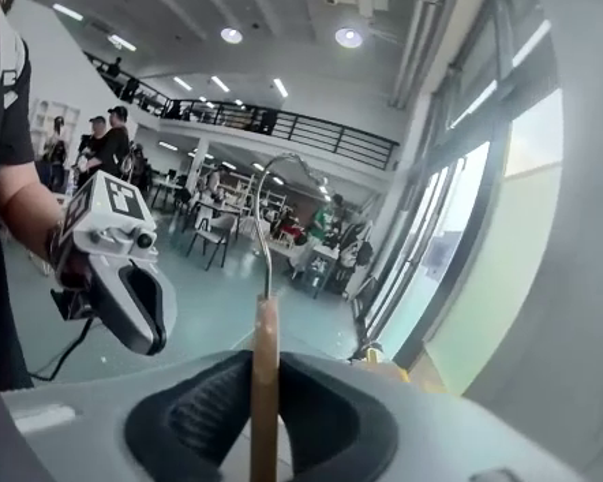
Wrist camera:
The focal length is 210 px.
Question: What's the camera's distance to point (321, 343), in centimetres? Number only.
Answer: 218.4

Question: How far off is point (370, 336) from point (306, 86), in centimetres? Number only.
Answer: 528.4

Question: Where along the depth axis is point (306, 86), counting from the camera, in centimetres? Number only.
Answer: 435.9

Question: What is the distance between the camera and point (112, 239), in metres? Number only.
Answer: 0.131

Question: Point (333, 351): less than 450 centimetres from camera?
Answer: Yes

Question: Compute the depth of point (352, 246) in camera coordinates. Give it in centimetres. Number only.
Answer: 375.3

